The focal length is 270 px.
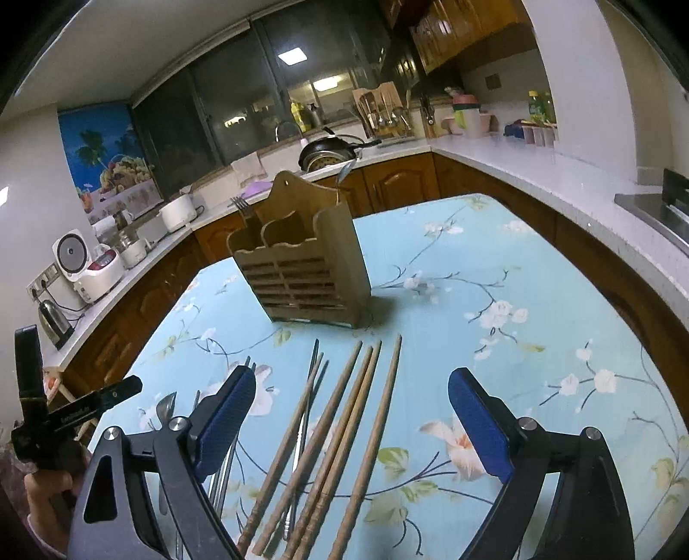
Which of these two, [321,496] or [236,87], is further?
[236,87]

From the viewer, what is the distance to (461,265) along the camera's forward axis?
0.339 metres

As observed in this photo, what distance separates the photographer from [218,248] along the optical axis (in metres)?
1.450

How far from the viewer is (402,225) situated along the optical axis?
49.3 cm

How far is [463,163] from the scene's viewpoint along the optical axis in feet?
2.450

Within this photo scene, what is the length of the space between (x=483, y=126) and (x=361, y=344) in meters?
1.463

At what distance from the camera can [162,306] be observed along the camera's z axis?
3.561 ft

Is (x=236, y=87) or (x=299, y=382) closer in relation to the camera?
(x=299, y=382)

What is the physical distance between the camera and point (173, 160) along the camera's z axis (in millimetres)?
1719

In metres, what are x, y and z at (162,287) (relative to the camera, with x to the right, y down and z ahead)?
(-0.948, -0.043, 1.107)

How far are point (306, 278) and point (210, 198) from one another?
198.0 centimetres

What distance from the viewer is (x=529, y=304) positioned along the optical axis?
244 mm

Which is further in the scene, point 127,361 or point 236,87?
point 236,87

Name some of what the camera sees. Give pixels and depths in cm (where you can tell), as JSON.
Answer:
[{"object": "thin metal chopstick", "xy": [305, 415], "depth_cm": 22.8}, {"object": "slatted wooden utensil holder", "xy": [306, 266], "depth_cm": 27.7}, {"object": "wooden chopsticks", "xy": [349, 431], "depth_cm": 20.2}, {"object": "kitchen counter", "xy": [495, 150]}]

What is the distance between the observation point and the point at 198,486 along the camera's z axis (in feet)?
0.143

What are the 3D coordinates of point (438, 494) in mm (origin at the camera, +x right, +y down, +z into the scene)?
(61, 136, 137)

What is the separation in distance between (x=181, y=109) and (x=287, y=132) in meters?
1.062

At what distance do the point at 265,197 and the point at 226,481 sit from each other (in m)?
1.320
